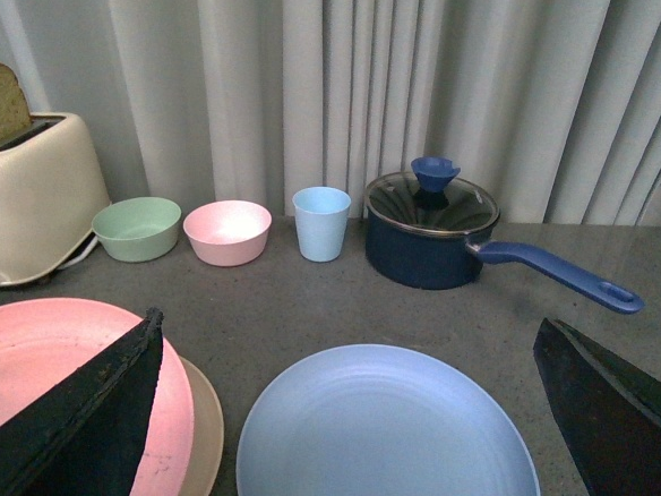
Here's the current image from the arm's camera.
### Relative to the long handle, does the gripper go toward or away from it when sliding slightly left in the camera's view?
Away from

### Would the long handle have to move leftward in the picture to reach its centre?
Yes

